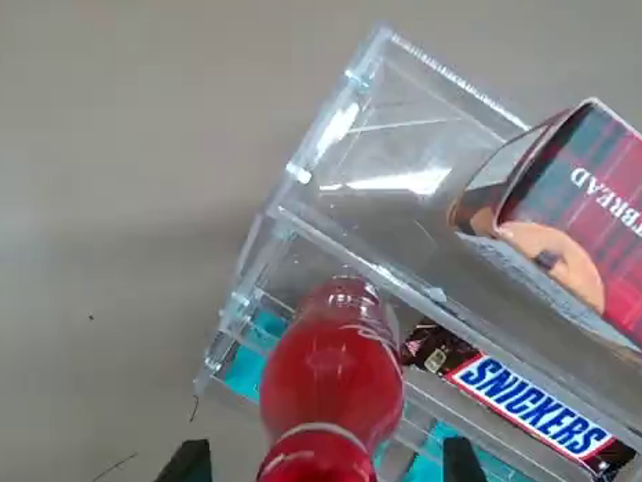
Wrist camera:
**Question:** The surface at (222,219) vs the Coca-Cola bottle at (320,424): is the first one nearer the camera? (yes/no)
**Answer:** no

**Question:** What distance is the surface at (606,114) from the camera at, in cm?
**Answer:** 13

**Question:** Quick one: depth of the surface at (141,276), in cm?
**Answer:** 38

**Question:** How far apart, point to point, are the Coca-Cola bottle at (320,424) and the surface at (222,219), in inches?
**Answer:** 10

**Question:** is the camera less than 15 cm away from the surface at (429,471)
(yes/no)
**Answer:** no

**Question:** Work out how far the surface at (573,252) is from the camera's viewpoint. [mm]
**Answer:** 126

